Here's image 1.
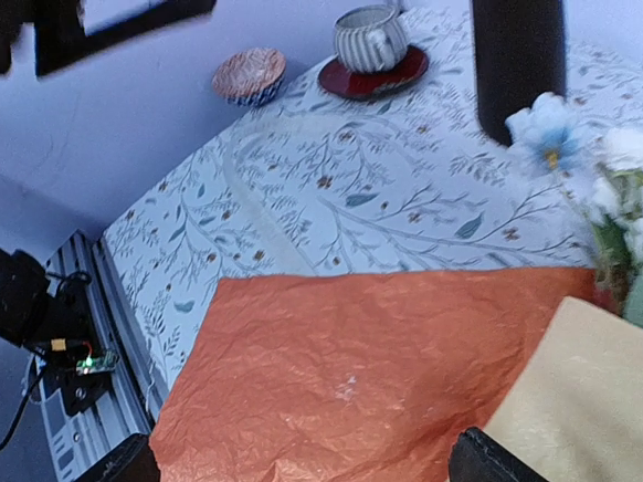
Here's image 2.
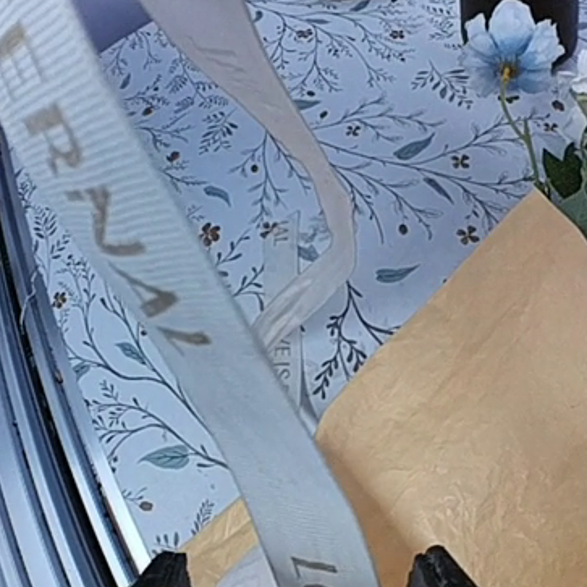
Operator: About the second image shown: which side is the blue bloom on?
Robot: right
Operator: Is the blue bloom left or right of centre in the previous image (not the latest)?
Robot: right
